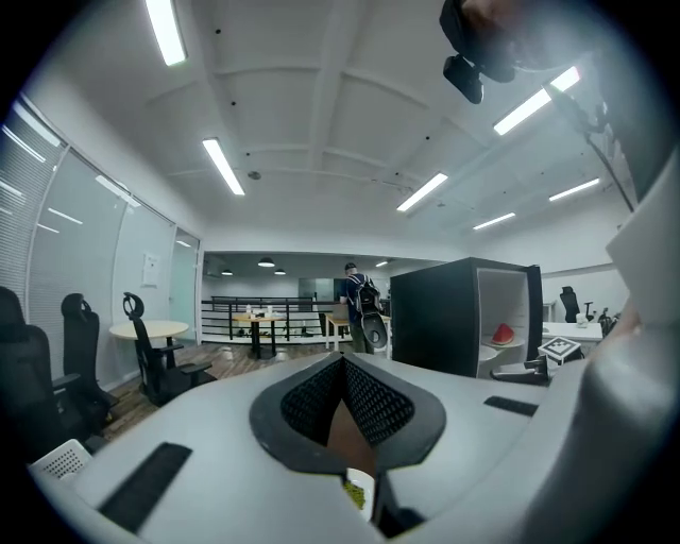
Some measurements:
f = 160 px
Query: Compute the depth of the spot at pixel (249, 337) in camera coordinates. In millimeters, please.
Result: About 3373 mm from the camera.
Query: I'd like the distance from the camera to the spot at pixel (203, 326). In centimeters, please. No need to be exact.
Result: It's about 300 cm away.
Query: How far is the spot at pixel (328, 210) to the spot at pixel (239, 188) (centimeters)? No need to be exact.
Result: Roughly 200 cm in a straight line.
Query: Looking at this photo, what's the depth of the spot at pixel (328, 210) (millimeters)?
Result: Its depth is about 3632 mm.
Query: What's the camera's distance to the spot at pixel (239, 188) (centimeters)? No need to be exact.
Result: 218 cm from the camera.
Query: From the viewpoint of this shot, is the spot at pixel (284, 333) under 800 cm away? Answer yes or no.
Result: Yes
